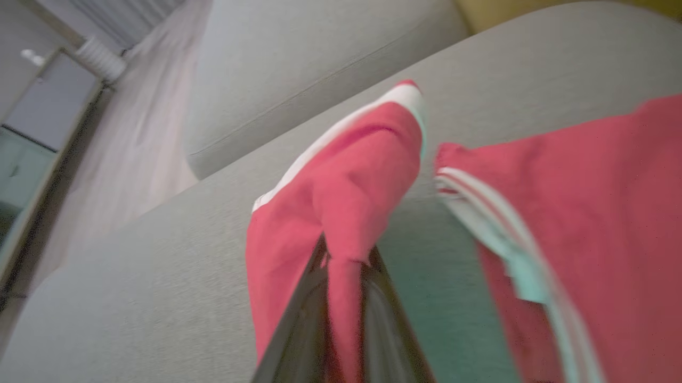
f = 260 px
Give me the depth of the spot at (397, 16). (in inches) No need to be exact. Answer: ~15 in
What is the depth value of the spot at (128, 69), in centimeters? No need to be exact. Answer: ~253 cm
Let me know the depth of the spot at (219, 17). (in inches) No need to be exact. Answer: ~27 in
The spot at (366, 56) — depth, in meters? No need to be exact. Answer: ~0.38 m
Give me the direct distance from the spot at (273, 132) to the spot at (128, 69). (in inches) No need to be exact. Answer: ~125 in
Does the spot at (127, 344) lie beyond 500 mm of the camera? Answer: Nope
